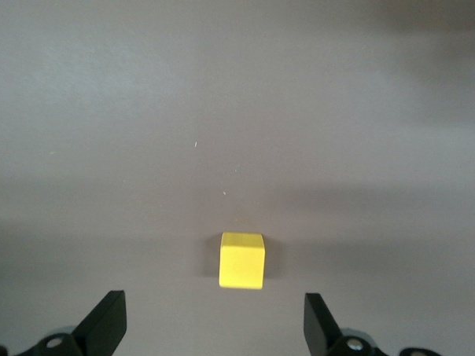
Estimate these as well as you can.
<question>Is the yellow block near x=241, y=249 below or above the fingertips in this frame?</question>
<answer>Above.</answer>
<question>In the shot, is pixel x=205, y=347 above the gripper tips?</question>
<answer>No.</answer>
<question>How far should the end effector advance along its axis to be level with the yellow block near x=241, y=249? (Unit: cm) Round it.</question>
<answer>17 centimeters.</answer>
